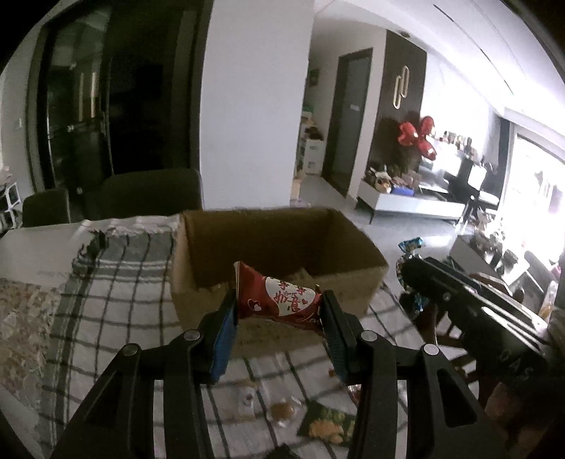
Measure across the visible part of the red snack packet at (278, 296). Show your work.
Real span: about 4.5 cm
Edge pixels: (236, 289), (319, 304)
Span in pixels = sqrt((319 - 236)^2 + (304 - 289)^2) = 84 px
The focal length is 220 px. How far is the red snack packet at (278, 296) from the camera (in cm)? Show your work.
Distance from the camera = focal length * real span / span in pixels = 220 * 4.5 / 84 = 11.8 cm
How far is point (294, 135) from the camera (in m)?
1.25
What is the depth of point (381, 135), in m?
2.10
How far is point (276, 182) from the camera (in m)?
1.42
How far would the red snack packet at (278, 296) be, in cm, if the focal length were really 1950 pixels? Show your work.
Distance from the camera = focal length * real span / span in pixels = 1950 * 4.5 / 84 = 104.5 cm
